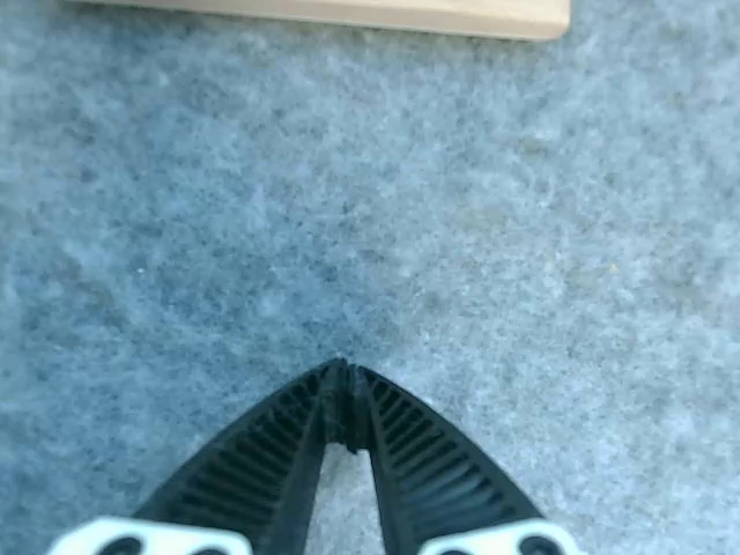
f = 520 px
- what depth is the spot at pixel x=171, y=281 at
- About 12.2 cm from the camera.
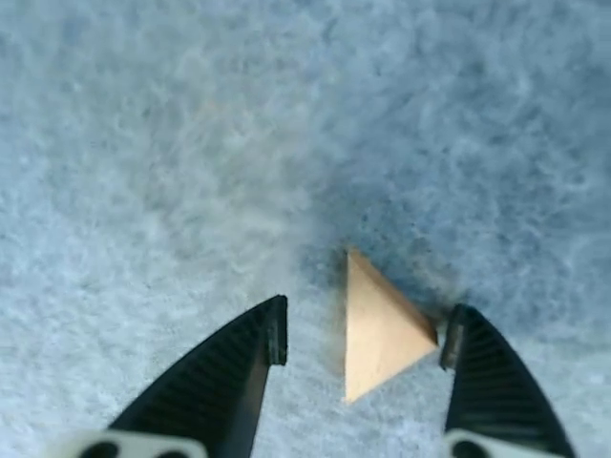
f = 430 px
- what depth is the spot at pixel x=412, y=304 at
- About 11.9 cm from the camera.
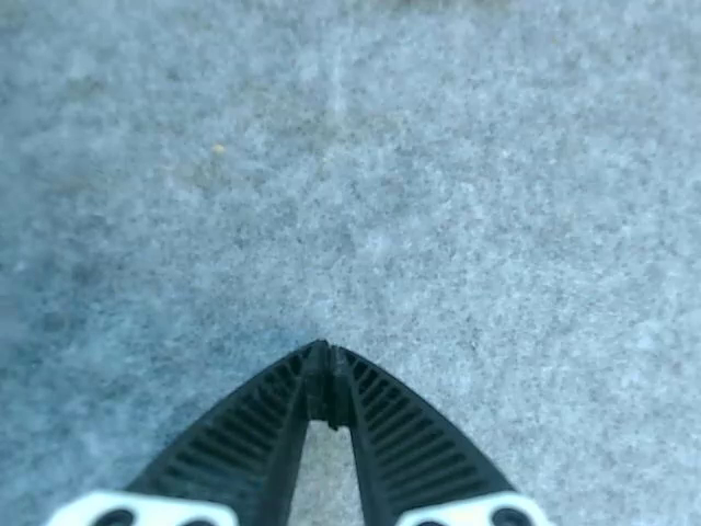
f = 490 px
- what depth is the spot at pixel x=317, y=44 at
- About 13.0 cm from the camera.
